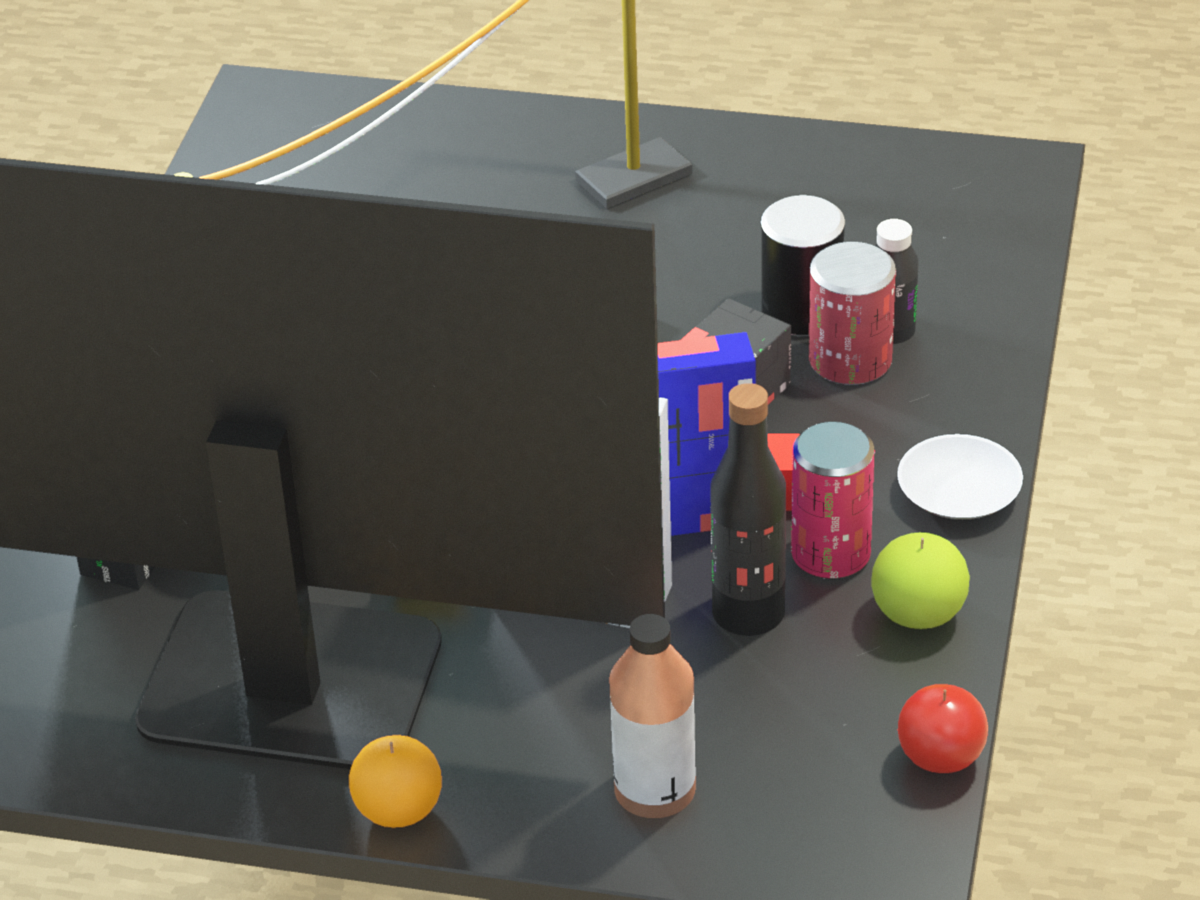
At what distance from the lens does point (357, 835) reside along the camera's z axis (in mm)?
2331

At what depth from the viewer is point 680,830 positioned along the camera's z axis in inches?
91.48

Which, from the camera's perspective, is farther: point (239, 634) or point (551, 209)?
point (551, 209)

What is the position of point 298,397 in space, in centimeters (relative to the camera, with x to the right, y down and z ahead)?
(-22.2, -3.9, 224.2)

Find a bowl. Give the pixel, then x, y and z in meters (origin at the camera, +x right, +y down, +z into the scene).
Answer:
(960,476), at (0.309, 0.023, 2.610)

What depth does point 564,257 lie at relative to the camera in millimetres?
2102

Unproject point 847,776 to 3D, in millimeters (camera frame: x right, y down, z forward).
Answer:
(192, 253, 2360)

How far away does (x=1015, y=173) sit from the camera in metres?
2.942

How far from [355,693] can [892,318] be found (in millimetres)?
608

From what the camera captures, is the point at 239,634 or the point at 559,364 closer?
the point at 559,364

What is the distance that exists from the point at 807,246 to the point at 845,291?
74mm

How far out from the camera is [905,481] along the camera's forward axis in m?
2.590

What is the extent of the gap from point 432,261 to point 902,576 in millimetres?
526

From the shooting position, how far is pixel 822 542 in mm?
2495

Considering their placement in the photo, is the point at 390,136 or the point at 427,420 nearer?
the point at 427,420

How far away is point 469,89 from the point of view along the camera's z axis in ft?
10.105

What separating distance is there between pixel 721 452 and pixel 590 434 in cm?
33.2

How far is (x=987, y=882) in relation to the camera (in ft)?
11.133
